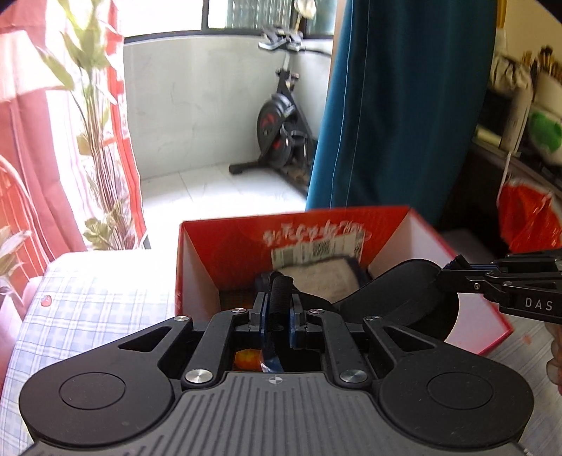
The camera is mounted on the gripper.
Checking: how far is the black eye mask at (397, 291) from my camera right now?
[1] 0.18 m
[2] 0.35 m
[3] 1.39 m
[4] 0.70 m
1
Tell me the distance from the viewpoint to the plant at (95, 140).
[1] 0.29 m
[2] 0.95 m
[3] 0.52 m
3
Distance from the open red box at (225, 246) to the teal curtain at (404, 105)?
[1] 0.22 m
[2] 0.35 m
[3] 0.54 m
2
